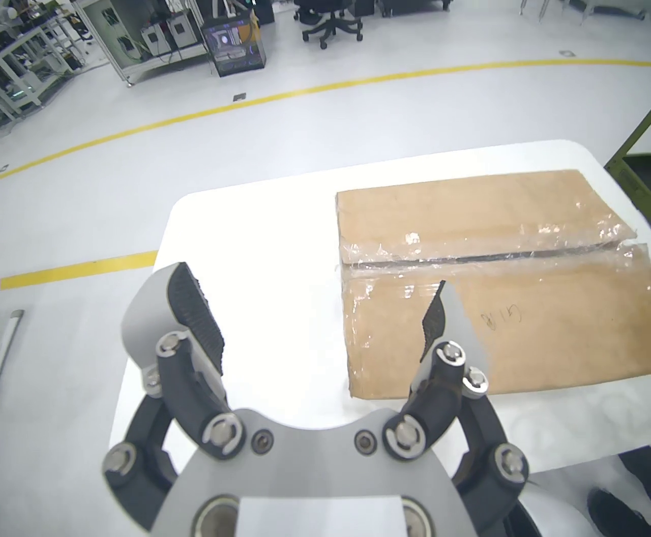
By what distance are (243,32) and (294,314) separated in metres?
2.765

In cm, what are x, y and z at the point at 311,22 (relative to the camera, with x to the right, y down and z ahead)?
(-5.5, -243.5, 223.3)

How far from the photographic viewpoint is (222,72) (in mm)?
2219

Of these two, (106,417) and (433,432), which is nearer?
(433,432)

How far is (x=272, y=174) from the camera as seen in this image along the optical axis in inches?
59.26

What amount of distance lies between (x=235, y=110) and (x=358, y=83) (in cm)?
101.2

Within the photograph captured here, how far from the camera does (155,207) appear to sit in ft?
4.955

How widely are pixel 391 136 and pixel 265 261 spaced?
4.767ft

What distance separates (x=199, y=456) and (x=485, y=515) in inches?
2.86

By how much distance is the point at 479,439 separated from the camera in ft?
0.239

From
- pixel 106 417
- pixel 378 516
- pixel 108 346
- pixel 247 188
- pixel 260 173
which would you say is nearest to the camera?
pixel 378 516

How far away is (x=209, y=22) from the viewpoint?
1.983m

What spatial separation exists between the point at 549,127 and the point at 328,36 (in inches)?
82.04

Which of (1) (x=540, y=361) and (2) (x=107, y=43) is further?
(2) (x=107, y=43)

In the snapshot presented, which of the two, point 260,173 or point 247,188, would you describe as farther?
point 260,173

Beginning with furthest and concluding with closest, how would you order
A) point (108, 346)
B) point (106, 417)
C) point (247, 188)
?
point (108, 346), point (106, 417), point (247, 188)

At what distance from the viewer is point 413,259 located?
0.831 ft

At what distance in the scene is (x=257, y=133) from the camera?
5.675ft

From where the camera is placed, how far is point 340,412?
1.127ft

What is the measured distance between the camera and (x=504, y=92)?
5.267ft

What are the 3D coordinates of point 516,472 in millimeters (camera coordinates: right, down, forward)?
(55, 55, 60)

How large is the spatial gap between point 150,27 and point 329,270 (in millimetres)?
3397

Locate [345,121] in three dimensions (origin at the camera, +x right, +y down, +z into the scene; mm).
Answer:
(194, -1032, 1654)
